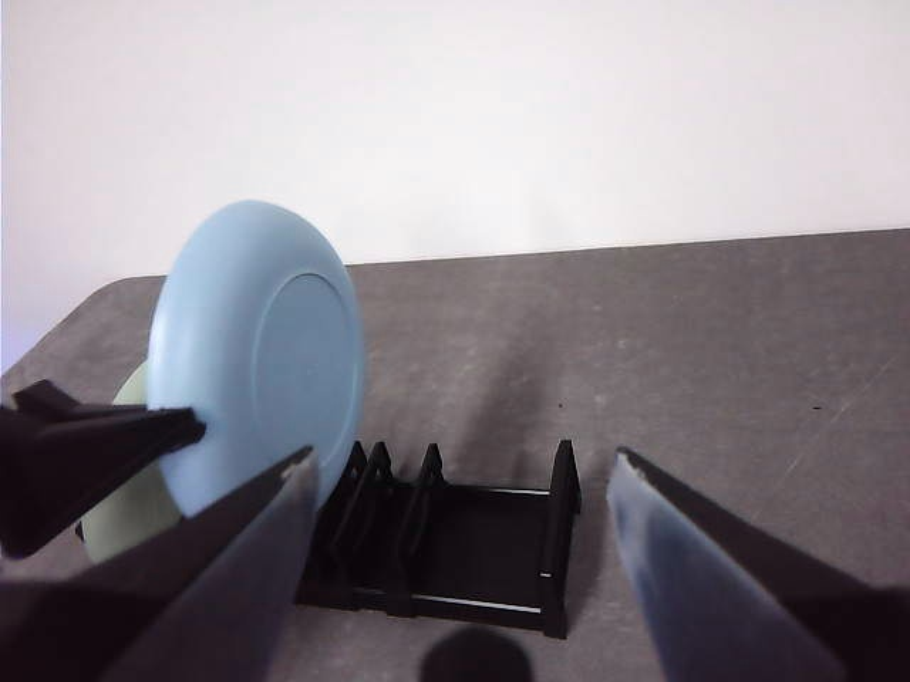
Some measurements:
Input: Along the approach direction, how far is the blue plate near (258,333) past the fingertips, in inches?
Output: Along where the gripper points, the separation between its tips and the blue plate is 8.0 inches.
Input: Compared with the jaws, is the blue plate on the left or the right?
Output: For alignment with the blue plate, the direction of travel is left.
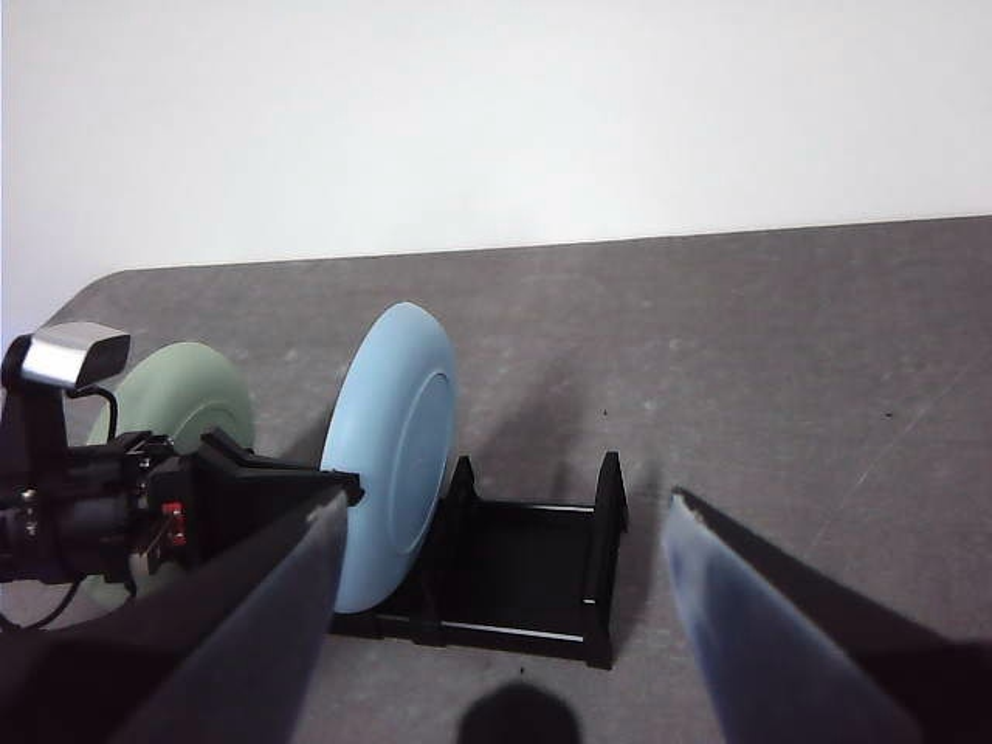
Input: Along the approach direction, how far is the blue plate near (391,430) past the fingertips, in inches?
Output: Along where the gripper points, the separation between its tips and the blue plate is 9.0 inches.
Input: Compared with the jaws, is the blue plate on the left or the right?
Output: For alignment with the blue plate, the direction of travel is left.
